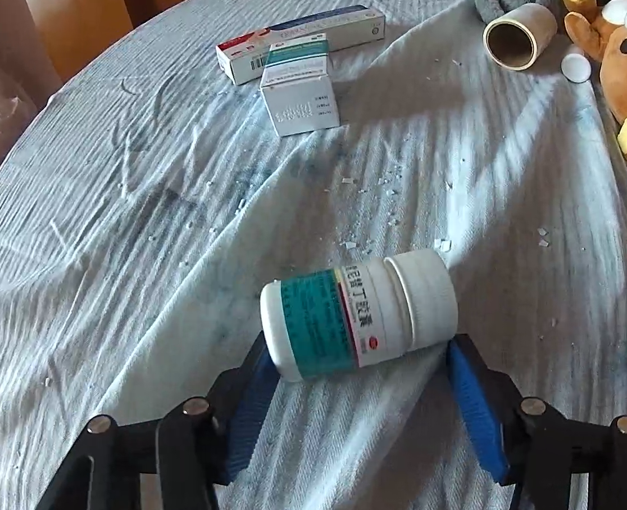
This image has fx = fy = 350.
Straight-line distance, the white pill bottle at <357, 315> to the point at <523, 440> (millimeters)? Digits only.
56
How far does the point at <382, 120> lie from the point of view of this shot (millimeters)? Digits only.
180
